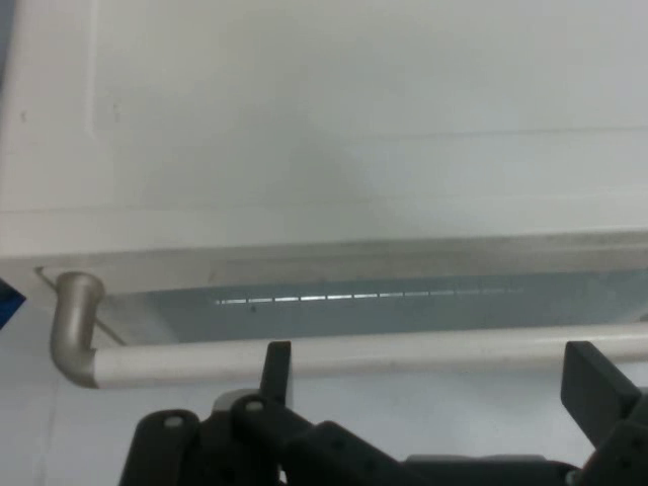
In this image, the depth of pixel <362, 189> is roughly 29 cm.
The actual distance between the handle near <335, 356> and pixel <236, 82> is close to 14 cm.
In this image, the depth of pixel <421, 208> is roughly 28 cm.
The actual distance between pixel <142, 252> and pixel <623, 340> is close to 22 cm.
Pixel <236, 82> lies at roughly 30 cm from the camera.
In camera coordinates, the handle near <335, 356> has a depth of 28 cm.
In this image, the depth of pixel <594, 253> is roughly 31 cm.
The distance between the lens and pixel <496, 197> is 29 cm.
